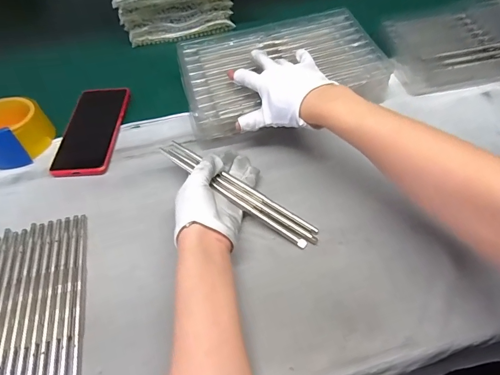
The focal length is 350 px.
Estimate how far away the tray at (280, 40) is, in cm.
52.4
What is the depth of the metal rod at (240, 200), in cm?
41.7
